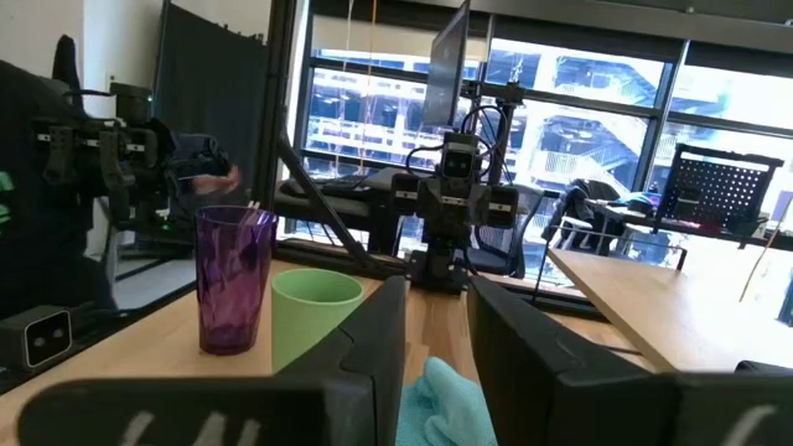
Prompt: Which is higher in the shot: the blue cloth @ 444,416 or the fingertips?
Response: The fingertips.

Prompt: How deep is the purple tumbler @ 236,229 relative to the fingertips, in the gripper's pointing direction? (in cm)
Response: 29.4 centimetres.

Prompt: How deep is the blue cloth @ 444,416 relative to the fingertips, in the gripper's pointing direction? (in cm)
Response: 18.4 centimetres.

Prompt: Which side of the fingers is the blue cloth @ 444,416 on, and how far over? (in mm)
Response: 25 millimetres right.

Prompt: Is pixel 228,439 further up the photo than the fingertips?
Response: No.

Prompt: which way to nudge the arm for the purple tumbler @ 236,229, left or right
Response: Left.

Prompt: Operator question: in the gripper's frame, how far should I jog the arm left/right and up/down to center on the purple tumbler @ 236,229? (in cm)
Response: 18.7 centimetres left / 9.8 centimetres down.

